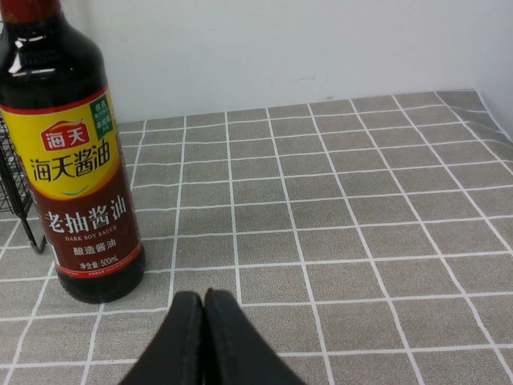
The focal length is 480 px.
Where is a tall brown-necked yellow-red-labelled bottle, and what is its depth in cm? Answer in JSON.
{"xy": [47, 72], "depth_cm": 23.9}
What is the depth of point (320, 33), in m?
0.52
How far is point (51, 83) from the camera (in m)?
0.24
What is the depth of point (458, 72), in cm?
53.9
